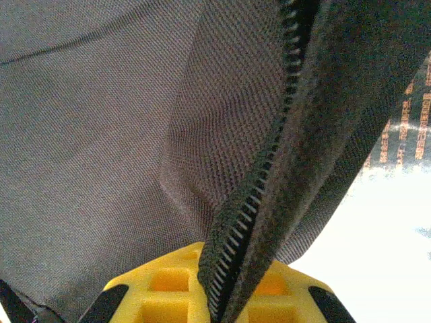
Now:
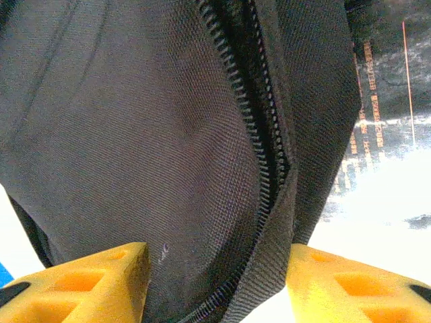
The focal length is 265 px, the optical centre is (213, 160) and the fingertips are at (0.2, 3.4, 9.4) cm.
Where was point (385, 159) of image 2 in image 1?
[420, 173]
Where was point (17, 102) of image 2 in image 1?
out of view
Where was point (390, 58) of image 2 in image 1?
out of view
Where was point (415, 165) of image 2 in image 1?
out of view
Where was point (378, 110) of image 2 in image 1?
[427, 113]
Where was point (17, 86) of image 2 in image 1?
out of view
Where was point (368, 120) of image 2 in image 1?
[411, 123]
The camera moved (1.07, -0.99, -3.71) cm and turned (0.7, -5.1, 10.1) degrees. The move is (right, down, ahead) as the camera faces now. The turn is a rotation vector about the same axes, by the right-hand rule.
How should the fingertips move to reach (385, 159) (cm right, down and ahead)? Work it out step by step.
Match in image 1: (420, 173)
Lens distortion: small
Without the rotation = (420, 173) rotated by (-0.7, 5.1, -10.1) degrees = (460, 136)
Parallax in x = 460 - 385 = 75 px
Pixels from centre = 460 - 213 = 247 px
Depth = (focal length * move right - pixels from centre * move ahead) / parallax = (265 * 1.07 - 247 * (-3.71)) / 75 = (283.55 - (-916.37)) / 75 = 1199.92 / 75 = 16.0 cm
Right of the camera = (x - centre x) * depth / focal length = (385 - 213) * 16.0 / 265 = 10.4 cm
Down from the camera = (y - centre y) * depth / focal length = (159 - 160) * 16.0 / 265 = -0.1 cm
Offset = (right, down, depth) - fingertips = (10.4, -0.1, 16.0) - (0.2, 3.4, 9.4) = (10.2, -3.5, 6.6) cm
If I closed now, would that point be between the fingertips? no
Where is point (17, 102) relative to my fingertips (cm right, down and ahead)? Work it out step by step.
Match in image 1: out of view, so can't triangulate
Depth by eye ~ 18.7 cm
Right of the camera ~ -14.0 cm
Down from the camera ~ -4.1 cm
Offset = (right, down, depth) - fingertips = (-14.0, -4.1, 18.7) - (0.2, 3.4, 9.4) = (-14.2, -7.5, 9.3) cm
If I closed now, would that point be between the fingertips? no
